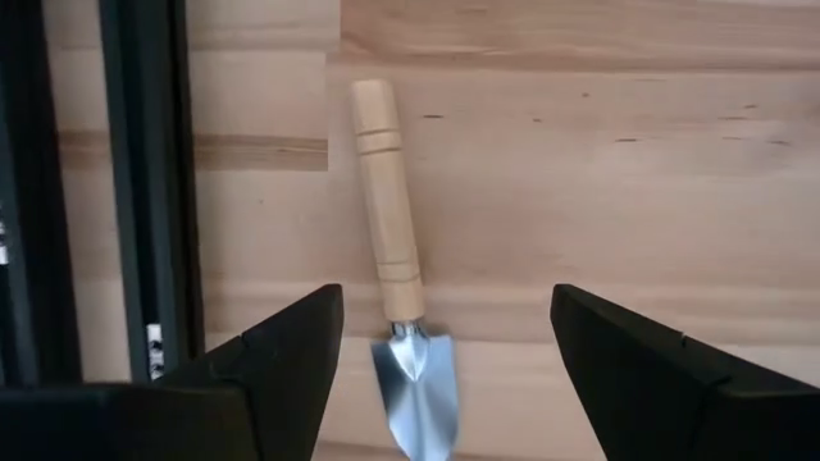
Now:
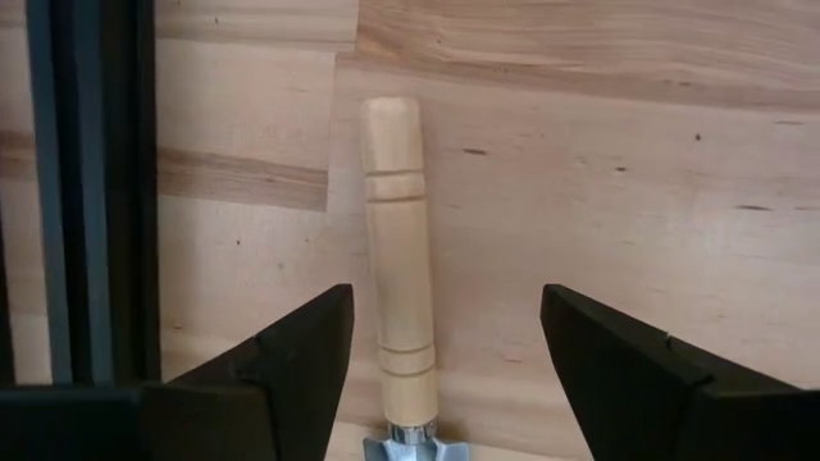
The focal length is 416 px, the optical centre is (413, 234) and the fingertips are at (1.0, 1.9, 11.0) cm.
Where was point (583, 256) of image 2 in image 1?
[520, 186]
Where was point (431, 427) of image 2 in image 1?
[421, 322]
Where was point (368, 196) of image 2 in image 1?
[360, 151]
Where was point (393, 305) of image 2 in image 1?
[385, 230]
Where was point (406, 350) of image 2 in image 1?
[398, 261]
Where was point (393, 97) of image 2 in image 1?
[372, 79]
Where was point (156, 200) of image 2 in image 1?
[195, 177]
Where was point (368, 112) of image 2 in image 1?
[355, 89]
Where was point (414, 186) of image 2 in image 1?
[393, 140]
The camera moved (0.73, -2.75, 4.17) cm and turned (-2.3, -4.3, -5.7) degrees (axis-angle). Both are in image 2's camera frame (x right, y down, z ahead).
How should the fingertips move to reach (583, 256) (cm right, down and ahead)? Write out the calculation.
Same point in image 1: (520, 186)
Lens distortion: small
With the camera's turn undone = (520, 186) rotated by (2.3, 4.3, 5.7) degrees = (560, 180)
Disparity in y = 180 - 256 = -76 px
Pixels from centre = 180 - 234 = -54 px
Depth = (focal length · move down - pixels from centre · move ahead) / disparity = (416 · (-2.75) - (-54) · 4.17) / (-76) = (-1144 - (-225.18)) / (-76) = -918.82 / (-76) = 12.1 cm
Right of the camera = (x - centre x) · depth / focal length = (583 - 413) · 12.1 / 416 = 4.9 cm
Down from the camera = (y - centre y) · depth / focal length = (256 - 234) · 12.1 / 416 = 0.6 cm
From the fingertips = (right, down, depth) - fingertips = (4.9, 0.6, 12.1) - (1.0, 1.9, 11.0) = (3.9, -1.3, 1.1) cm
Between the fingers? maybe
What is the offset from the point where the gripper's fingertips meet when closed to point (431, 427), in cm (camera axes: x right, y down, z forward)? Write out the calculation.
Same point in image 1: (421, 322)
Lens distortion: small
With the camera's turn undone = (421, 322) rotated by (2.3, 4.3, 5.7) degrees = (444, 307)
Disparity in y = 307 - 427 = -120 px
Pixels from centre = 307 - 234 = 73 px
Depth = (focal length · move down - pixels from centre · move ahead) / disparity = (416 · (-2.75) - 73 · 4.17) / (-120) = (-1144 - 304.41) / (-120) = -1448.41 / (-120) = 12.1 cm
Right of the camera = (x - centre x) · depth / focal length = (431 - 413) · 12.1 / 416 = 0.5 cm
Down from the camera = (y - centre y) · depth / focal length = (427 - 234) · 12.1 / 416 = 5.6 cm
From the fingertips = (right, down, depth) - fingertips = (0.5, 5.6, 12.1) - (1.0, 1.9, 11.0) = (-0.5, 3.7, 1.1) cm
Between the fingers? no
